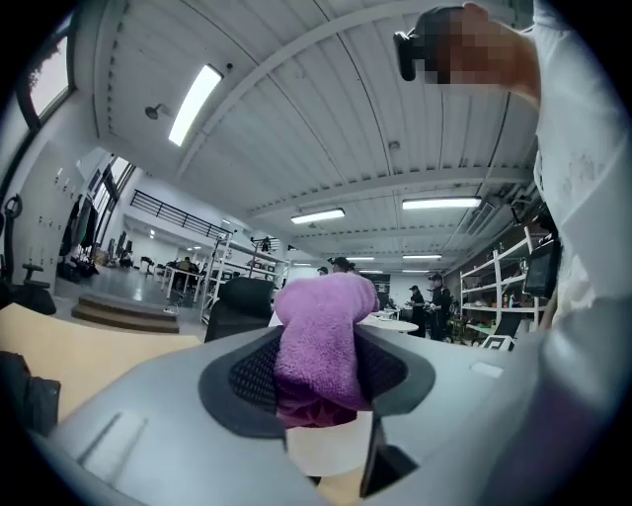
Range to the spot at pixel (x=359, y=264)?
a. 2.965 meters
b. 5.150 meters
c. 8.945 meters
b

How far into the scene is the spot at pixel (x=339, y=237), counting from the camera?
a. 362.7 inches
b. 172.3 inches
b

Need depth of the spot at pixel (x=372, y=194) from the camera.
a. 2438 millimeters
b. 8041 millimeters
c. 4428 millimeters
a

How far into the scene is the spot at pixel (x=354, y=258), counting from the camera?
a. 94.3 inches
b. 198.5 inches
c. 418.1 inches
b

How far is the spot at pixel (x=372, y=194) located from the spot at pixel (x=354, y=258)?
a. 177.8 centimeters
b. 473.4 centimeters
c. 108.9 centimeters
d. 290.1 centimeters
d

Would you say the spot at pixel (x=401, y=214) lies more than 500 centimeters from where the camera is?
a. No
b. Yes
a

